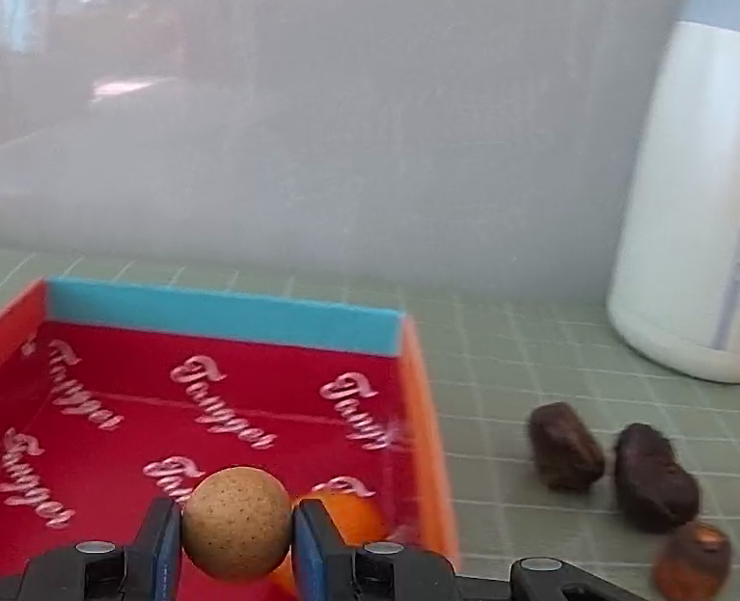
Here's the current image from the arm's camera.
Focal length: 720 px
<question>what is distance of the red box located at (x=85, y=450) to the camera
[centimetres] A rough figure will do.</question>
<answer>28 centimetres.</answer>
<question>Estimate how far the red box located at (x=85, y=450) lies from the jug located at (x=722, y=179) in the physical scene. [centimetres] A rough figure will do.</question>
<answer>37 centimetres.</answer>
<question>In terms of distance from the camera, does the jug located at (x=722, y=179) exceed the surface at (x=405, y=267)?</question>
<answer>Nope.</answer>
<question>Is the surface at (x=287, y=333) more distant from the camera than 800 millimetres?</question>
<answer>Nope.</answer>
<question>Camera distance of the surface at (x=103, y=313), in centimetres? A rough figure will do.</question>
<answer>31 centimetres.</answer>
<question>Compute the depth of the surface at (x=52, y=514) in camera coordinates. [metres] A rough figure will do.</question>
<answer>0.24 metres.</answer>
